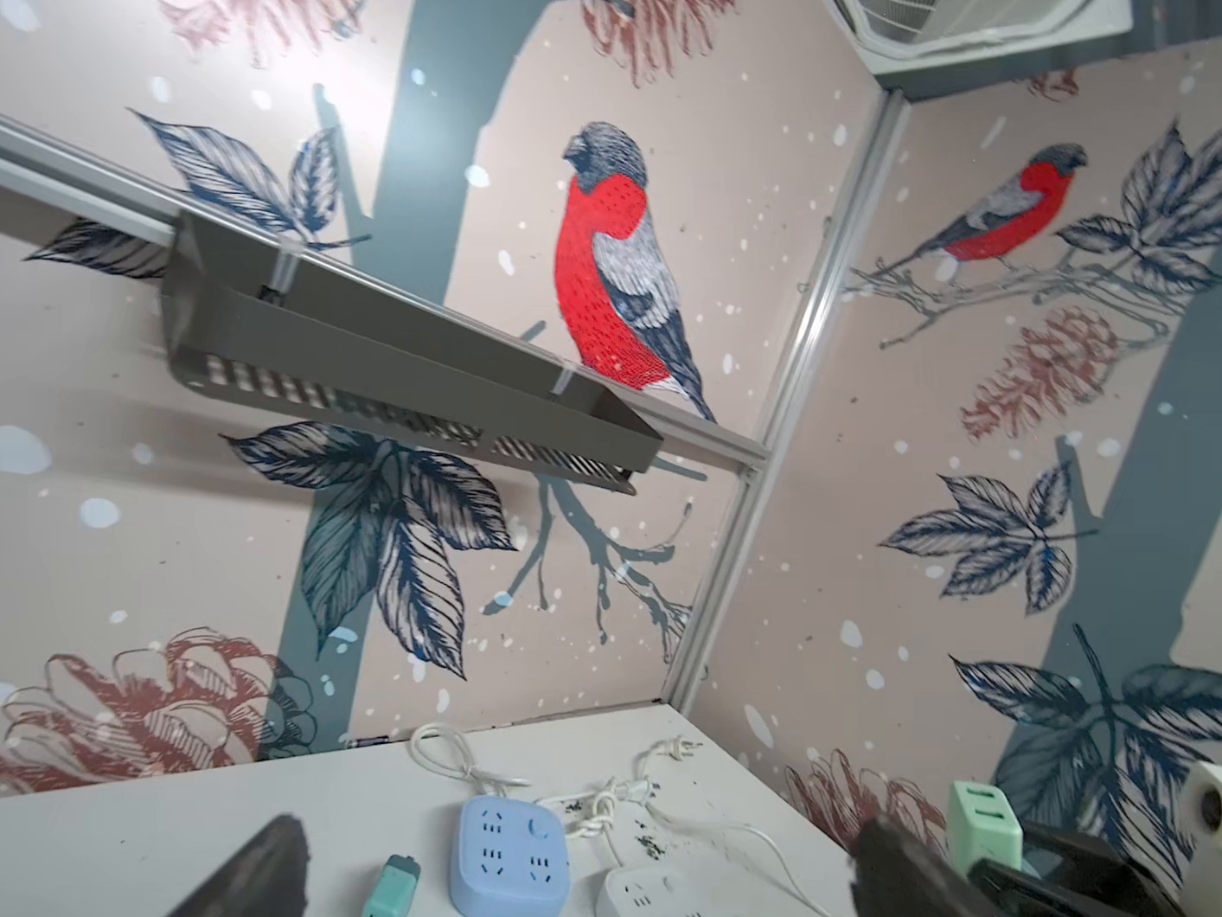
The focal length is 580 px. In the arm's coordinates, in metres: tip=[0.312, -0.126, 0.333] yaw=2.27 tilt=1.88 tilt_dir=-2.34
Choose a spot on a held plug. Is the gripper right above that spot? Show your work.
Held plug: at (984, 823)
Going straight down, the gripper lands: below the image
Gap right in the image ≈ 0.243 m
Gap up in the image ≈ 0.186 m
Image right, in the arm's axes = (cos(yaw), sin(yaw)) = (cos(2.27), sin(2.27)) = (-0.644, 0.765)
Image up, in the arm's axes = (-sin(yaw), cos(yaw)) = (-0.765, -0.644)
Move = gap right · image right + gap up · image up = 0.243 · (-0.644, 0.765) + 0.186 · (-0.765, -0.644) = (-0.299, 0.066) m
New position = tip + move = (0.312, -0.126) + (-0.299, 0.066) = (0.013, -0.060) m
Length of the move = √((-0.299)² + 0.066²) = 0.306 m
Lined up (within 0.02 m)? 0.306 ≥ 0.02, so no
